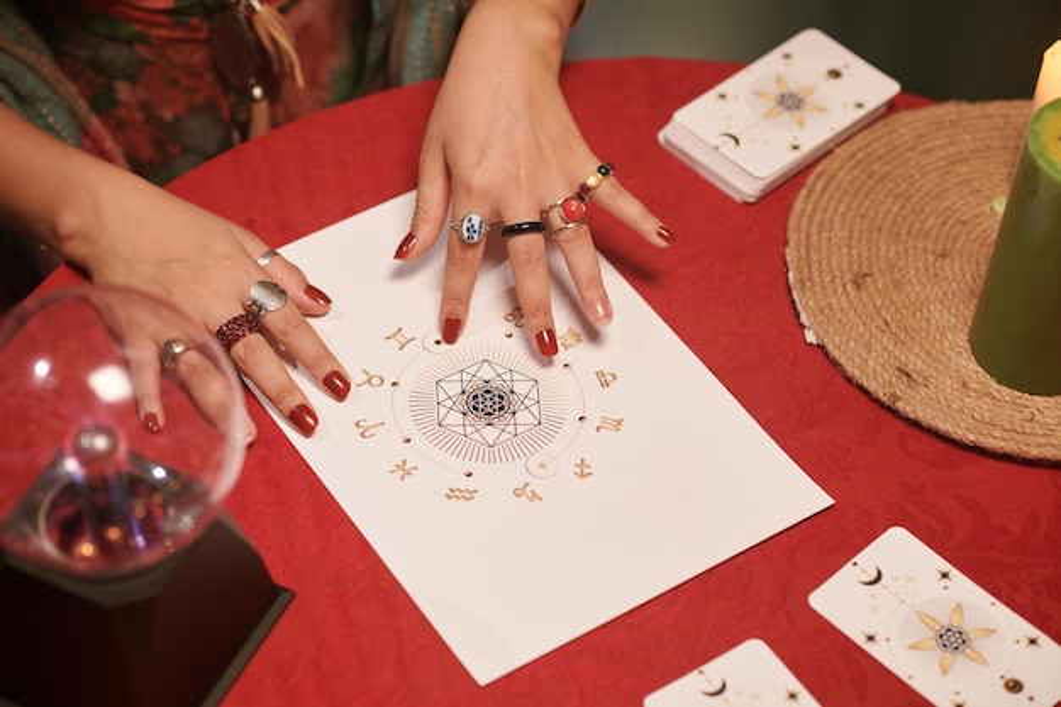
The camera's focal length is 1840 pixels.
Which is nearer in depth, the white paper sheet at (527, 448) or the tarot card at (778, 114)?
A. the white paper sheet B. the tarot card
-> A
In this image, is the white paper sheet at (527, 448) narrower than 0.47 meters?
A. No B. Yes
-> B
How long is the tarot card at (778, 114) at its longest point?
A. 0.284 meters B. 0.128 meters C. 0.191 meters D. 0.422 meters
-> B
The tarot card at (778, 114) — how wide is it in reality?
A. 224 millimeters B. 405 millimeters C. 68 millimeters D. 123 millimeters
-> C
